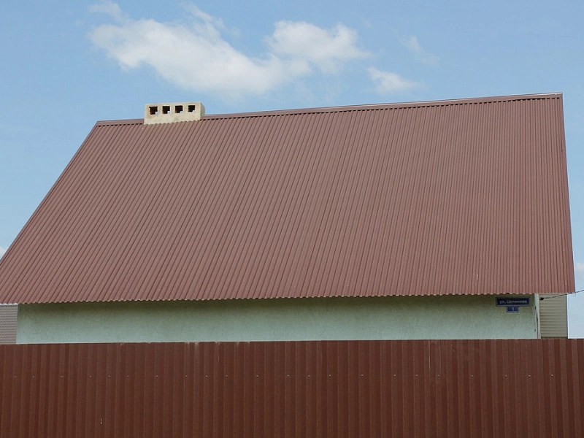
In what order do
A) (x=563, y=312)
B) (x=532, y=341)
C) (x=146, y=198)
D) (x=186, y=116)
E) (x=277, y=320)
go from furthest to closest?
(x=563, y=312) > (x=186, y=116) > (x=146, y=198) > (x=277, y=320) > (x=532, y=341)

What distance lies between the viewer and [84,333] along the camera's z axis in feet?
64.0

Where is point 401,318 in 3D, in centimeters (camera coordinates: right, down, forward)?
(231, 209, 1798)

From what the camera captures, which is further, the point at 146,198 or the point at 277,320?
the point at 146,198

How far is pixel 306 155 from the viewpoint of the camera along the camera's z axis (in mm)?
23053

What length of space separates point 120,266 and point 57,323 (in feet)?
6.49

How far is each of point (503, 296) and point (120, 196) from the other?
10.4 m

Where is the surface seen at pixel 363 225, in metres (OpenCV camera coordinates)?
(1.64, 0.16, 19.76)

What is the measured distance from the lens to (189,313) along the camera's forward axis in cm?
1901

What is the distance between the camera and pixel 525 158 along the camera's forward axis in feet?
68.4

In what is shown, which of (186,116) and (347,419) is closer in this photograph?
(347,419)

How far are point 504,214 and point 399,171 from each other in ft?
11.0

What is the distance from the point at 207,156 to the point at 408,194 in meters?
6.26

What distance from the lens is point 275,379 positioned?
1263cm

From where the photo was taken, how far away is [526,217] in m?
18.8

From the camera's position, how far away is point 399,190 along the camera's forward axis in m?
20.8

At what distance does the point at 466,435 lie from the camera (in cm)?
1200

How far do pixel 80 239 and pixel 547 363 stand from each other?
509 inches

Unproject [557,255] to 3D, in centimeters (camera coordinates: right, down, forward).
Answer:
(542, 74, 1755)

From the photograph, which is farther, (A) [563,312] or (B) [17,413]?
(A) [563,312]

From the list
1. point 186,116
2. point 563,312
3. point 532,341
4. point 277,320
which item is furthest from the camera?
point 563,312

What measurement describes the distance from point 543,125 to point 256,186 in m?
7.53

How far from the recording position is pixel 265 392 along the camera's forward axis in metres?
12.6
